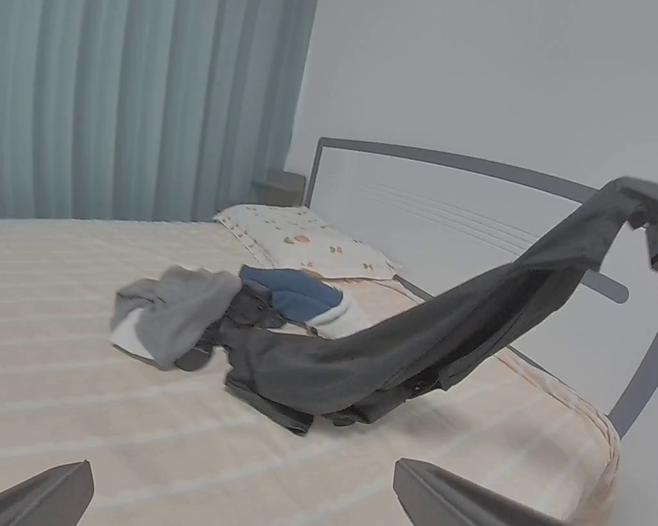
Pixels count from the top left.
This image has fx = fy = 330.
Give me the difference in range between the point at <84, 285> and the point at <114, 364>, the first being farther.
Options: 88mm | 187mm | 398mm

187mm

Which of the point at <184, 72> and the point at <88, 47> is at the front, depth-wise?
Options: the point at <184, 72> | the point at <88, 47>

the point at <88, 47>

the point at <202, 279> further from lens than the point at <206, 39>
Options: No | Yes

No

Distance, the point at <113, 226> to the point at <114, 364>?
Options: 1360mm | 828mm

828mm

Can you estimate how far the point at <88, 47> is from the point at <184, 72>?
Options: 1559mm | 840mm | 453mm | 2894mm

453mm

What's the camera's distance to the point at <113, 226>?
Options: 1029mm | 1465mm

1029mm

Calculate the distance from the point at <202, 279> to the point at <206, 39>.
Options: 3241mm | 1421mm | 2146mm

1421mm

